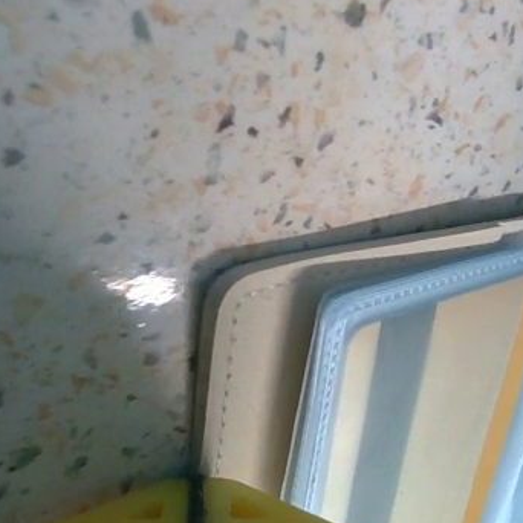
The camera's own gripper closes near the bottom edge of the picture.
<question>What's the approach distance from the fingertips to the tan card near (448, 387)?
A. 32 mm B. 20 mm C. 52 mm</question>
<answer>B</answer>
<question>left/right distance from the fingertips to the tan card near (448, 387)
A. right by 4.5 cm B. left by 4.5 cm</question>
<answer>A</answer>
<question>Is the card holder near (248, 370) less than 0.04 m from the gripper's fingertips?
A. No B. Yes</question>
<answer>B</answer>
